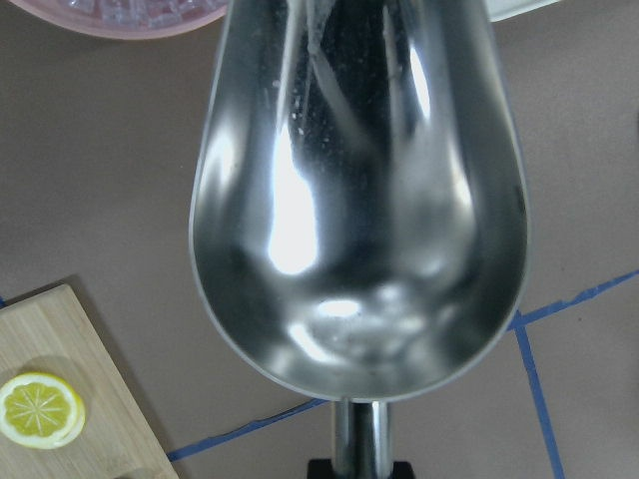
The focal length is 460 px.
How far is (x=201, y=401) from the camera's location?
1.325 ft

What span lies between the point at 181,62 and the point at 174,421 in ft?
0.982

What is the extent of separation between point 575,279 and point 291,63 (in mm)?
360

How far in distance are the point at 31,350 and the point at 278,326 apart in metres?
0.297

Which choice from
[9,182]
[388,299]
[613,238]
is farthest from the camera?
[613,238]

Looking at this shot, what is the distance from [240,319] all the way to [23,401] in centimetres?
29.3

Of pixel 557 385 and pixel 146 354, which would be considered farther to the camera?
pixel 557 385

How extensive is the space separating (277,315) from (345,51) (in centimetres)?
10.4

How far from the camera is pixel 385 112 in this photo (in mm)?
175

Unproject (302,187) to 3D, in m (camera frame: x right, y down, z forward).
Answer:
(-0.007, -0.019, 0.170)

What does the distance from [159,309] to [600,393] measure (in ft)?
1.395

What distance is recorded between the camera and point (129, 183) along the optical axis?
35.3 cm

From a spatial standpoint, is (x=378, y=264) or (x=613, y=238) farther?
(x=613, y=238)

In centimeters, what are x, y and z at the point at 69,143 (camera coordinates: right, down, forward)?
(-18.6, -7.0, 34.1)

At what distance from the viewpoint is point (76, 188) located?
34.9 centimetres

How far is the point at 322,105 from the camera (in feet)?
0.575

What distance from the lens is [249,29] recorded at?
17.4 centimetres

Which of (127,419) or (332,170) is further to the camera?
(127,419)

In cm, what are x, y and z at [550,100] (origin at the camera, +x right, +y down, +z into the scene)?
(18.7, -11.2, 37.6)

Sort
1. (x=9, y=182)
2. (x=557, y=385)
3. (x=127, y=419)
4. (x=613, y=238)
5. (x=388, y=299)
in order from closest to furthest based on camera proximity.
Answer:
(x=388, y=299)
(x=9, y=182)
(x=127, y=419)
(x=613, y=238)
(x=557, y=385)

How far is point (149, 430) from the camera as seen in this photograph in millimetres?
397

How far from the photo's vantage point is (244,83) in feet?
0.572

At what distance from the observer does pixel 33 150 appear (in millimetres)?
339
